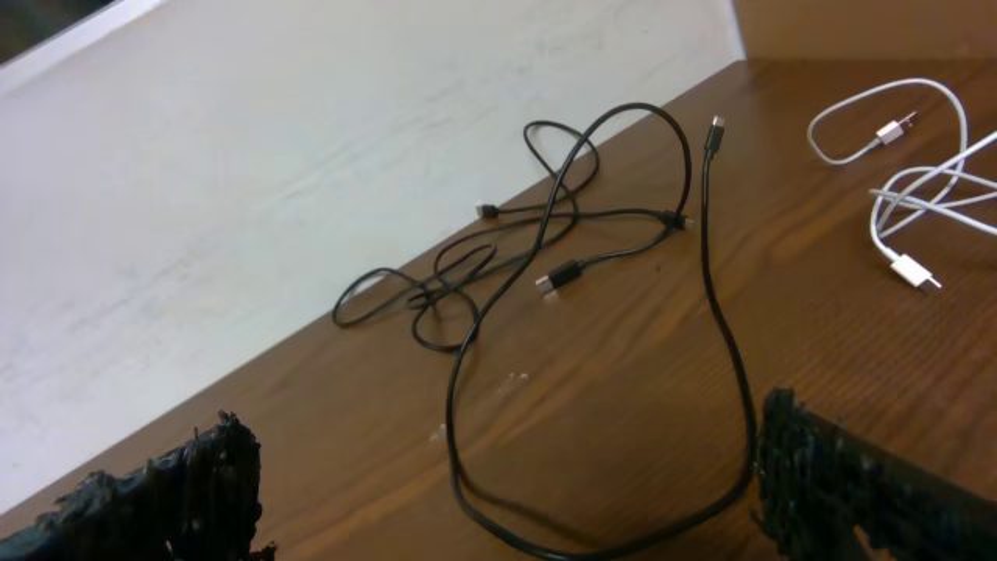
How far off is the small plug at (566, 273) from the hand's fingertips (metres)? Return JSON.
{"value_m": 0.350}

